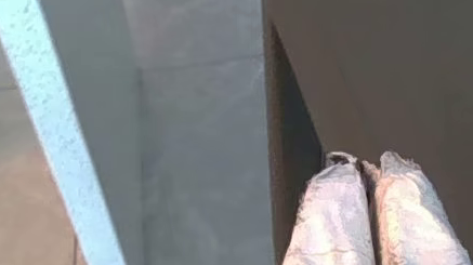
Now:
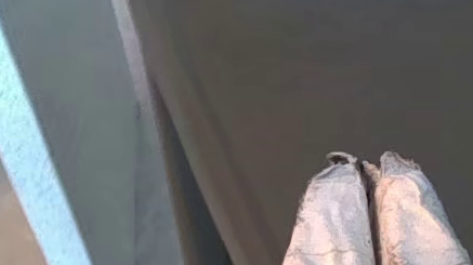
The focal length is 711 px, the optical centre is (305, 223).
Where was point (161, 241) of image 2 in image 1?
[167, 201]
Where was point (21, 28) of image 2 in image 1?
out of view
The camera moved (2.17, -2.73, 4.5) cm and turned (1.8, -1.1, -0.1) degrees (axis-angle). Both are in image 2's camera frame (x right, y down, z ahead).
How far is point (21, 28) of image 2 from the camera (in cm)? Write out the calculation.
Same point in image 1: out of view, so can't triangulate
Estimated depth ≈ 59.3 cm
